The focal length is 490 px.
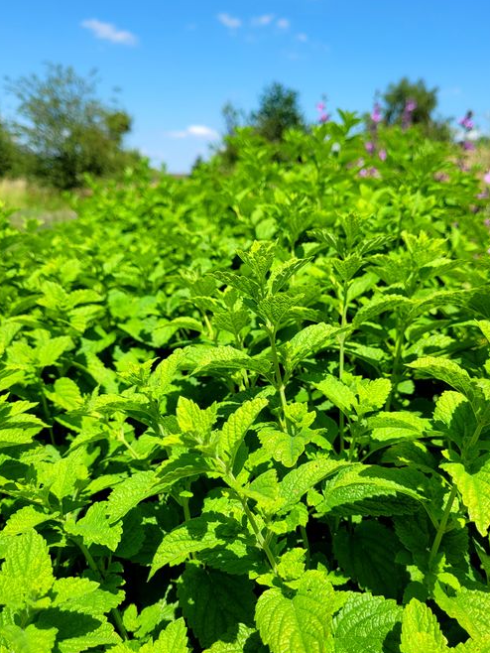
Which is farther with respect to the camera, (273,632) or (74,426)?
(74,426)

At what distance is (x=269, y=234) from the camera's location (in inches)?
114

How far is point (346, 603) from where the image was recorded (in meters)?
1.50

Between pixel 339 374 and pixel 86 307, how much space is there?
138cm

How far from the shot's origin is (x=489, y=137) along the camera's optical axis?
9.55 m

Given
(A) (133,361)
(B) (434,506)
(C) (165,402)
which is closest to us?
(B) (434,506)

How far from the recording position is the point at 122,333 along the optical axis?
2.87 metres

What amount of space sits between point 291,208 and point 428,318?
36.8 inches

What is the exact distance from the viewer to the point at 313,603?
3.98 feet

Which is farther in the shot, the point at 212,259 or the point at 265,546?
the point at 212,259

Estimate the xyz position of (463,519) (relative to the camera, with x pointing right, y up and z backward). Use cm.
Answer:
(64, -56, -144)

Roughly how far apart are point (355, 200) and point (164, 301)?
1.52 meters

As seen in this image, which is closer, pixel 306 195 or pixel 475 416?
pixel 475 416

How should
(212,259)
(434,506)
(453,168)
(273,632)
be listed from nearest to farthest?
(273,632), (434,506), (212,259), (453,168)

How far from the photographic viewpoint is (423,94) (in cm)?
3208

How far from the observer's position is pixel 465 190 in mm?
3783

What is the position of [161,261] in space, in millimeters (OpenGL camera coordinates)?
(-589, 457, -3446)

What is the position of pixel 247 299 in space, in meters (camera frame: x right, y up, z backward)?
(0.01, 0.09, -1.66)

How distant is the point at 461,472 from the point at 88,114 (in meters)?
29.6

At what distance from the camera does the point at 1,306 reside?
2.90m

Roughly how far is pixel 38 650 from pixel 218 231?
3.24 metres

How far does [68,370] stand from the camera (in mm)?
2664

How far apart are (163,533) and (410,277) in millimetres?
1398
